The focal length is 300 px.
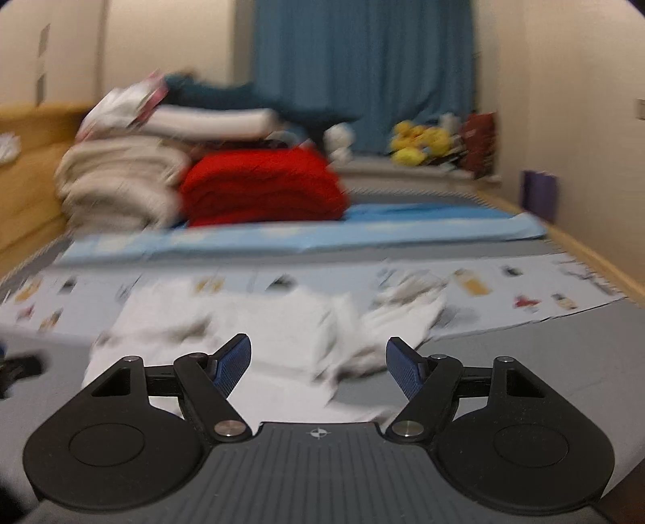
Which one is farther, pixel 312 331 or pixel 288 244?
pixel 288 244

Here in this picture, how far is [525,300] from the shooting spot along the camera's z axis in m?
0.577

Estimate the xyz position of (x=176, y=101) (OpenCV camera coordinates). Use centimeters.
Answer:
(-57.0, -67.3, 97.3)

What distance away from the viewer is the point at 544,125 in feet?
3.778

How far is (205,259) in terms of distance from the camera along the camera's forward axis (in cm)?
79.2

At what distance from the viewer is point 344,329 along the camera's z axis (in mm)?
438

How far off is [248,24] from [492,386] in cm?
226.1

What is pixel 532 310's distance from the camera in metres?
0.536

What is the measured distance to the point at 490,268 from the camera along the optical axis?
72.8cm

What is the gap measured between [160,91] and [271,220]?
28.11 inches

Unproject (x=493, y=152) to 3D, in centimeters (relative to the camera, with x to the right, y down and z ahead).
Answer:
(95.7, -64.4, 137.6)

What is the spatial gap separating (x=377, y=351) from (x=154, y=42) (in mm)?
1752

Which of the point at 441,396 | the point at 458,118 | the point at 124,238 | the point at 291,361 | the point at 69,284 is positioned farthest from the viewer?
the point at 458,118

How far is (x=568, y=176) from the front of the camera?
1.069 metres

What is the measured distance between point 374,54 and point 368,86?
263mm

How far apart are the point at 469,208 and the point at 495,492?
137.9 cm

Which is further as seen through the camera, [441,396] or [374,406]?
[374,406]

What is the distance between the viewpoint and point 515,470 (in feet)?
0.124

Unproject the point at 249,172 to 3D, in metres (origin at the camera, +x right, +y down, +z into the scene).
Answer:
(-0.222, -0.308, 0.905)

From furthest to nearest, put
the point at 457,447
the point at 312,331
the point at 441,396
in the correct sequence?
the point at 312,331 > the point at 441,396 > the point at 457,447

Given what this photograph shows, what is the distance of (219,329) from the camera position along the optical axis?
1.645 ft

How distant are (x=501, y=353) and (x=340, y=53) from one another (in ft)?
6.965

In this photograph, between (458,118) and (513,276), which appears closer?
(513,276)
